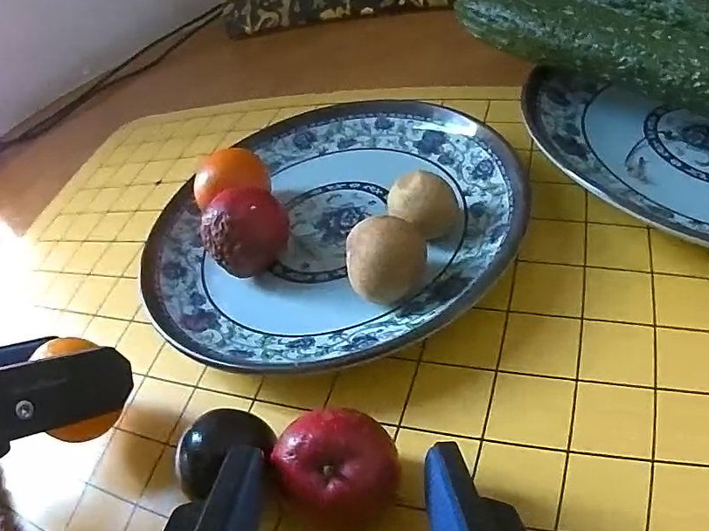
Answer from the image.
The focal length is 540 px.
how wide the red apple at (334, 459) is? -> 2.9 centimeters.
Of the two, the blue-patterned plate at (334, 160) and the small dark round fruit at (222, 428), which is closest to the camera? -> The small dark round fruit.
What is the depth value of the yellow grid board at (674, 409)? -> 12.7 centimeters.
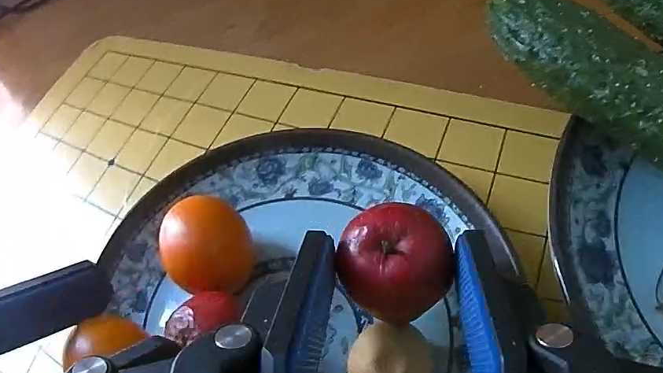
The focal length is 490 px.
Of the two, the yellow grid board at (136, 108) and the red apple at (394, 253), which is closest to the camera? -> The red apple.
